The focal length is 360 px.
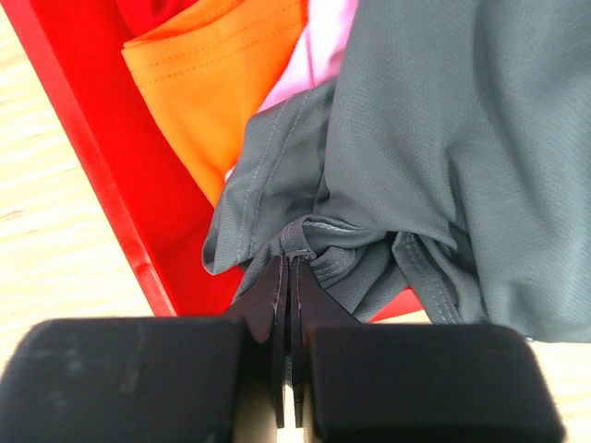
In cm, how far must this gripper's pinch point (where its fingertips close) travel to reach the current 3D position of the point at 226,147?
7.1

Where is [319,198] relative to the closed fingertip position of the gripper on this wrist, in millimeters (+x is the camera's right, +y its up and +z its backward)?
(13, 28, -12)

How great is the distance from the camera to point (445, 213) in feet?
0.434

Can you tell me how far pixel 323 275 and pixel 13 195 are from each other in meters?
0.249

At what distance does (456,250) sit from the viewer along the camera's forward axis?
5.46 inches

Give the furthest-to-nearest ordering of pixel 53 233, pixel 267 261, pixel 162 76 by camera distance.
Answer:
pixel 53 233
pixel 162 76
pixel 267 261

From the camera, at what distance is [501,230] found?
0.401 ft

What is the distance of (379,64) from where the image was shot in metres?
0.116

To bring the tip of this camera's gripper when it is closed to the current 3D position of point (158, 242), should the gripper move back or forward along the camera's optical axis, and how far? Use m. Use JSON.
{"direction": "forward", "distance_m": 0.026}

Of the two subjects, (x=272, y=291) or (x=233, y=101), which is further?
(x=233, y=101)

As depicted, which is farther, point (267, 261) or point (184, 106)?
point (184, 106)

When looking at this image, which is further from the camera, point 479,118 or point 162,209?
point 162,209

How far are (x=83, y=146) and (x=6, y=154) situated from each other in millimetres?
144

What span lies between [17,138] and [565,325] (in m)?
0.329

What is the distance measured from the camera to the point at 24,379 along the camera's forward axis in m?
0.031

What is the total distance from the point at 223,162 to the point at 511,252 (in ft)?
0.434

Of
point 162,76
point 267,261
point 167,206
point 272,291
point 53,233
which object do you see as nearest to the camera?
point 272,291

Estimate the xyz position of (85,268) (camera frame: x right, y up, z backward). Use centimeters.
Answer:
(-15.8, -3.5, -26.8)

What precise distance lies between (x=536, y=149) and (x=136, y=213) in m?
0.160

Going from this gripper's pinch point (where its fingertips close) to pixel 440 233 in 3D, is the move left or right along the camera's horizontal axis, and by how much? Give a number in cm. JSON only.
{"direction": "right", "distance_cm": 5.6}

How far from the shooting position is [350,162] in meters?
0.132

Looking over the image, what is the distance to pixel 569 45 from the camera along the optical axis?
0.327 feet

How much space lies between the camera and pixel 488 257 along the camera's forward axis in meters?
0.126

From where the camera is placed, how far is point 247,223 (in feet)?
0.547

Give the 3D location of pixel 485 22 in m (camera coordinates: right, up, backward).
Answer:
(0.055, 0.058, -0.104)

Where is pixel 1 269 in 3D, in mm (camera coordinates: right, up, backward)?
(-230, -38, -278)
